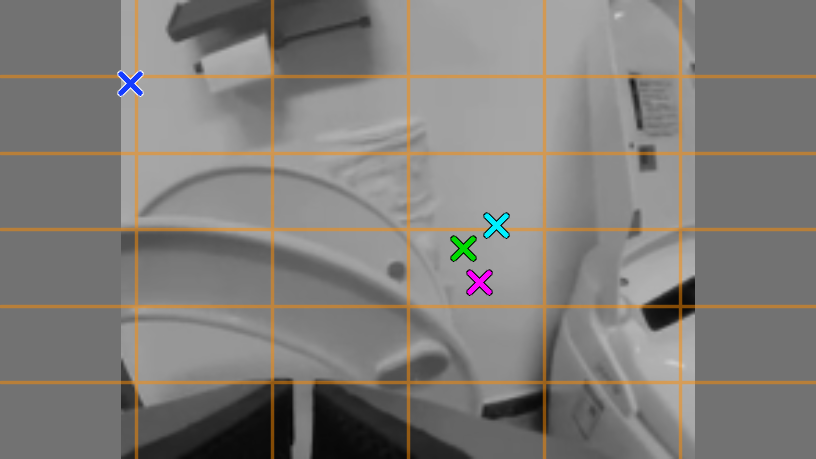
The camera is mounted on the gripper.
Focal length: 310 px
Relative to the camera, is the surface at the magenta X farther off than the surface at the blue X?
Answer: yes
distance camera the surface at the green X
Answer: 61.4 cm
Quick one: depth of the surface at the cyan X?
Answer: 61.0 cm
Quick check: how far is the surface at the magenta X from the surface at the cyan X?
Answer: 12.2 cm
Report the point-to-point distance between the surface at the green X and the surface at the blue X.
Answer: 69.0 cm
